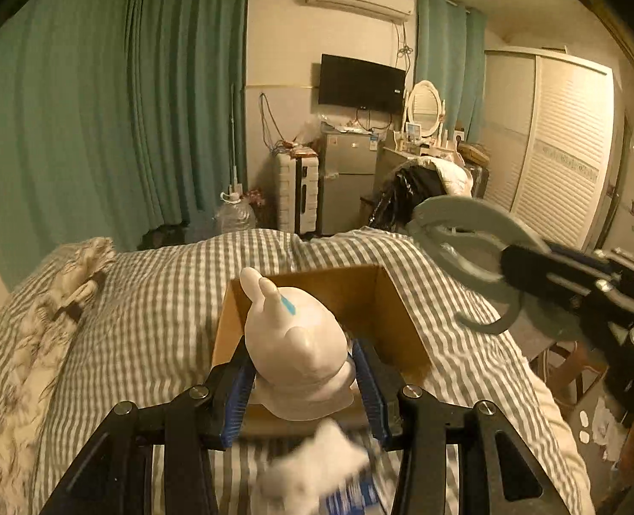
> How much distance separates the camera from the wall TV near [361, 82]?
1733 mm
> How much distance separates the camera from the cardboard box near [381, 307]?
360 mm
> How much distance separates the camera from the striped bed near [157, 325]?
337 mm
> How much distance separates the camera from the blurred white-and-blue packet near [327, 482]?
160 mm
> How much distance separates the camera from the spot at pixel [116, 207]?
1328 mm
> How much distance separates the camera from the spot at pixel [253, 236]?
560 mm
